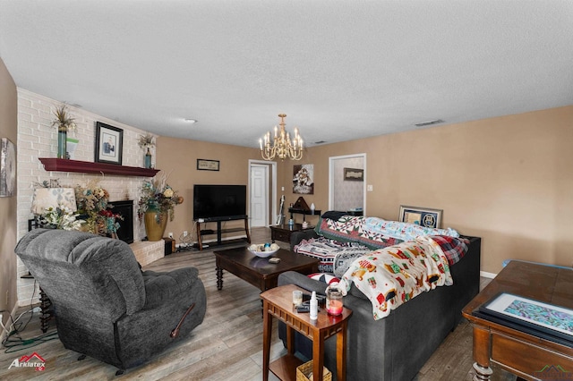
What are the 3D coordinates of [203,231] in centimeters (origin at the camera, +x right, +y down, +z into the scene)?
(-179, 88, 553)

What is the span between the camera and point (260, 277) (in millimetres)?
2498

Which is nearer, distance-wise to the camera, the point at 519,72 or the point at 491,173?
the point at 519,72

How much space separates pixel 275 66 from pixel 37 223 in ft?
9.44

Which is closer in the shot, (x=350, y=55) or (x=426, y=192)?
(x=350, y=55)

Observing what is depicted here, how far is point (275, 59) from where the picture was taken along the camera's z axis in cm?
203

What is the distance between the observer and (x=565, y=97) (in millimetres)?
2830

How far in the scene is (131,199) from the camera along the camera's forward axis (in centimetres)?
445

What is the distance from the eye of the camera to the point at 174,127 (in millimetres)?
4379

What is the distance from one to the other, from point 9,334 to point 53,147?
2003mm

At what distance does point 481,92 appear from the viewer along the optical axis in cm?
270

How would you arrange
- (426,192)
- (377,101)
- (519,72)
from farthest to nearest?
(426,192)
(377,101)
(519,72)

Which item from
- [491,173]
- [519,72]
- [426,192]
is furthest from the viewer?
[426,192]

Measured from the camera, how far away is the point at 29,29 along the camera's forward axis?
5.44 ft

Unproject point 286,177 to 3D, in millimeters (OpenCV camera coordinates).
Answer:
(-13, -364, 7184)

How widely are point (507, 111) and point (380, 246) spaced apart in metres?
2.42

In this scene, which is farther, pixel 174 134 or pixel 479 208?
pixel 174 134

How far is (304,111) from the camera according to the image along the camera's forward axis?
340cm

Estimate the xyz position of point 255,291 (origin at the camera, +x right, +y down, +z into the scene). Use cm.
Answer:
(-39, 127, 323)

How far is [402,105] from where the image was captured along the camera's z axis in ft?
10.4

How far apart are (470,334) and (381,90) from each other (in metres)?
2.45

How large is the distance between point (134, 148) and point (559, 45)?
5.37 m

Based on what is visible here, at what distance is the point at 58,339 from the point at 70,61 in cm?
235
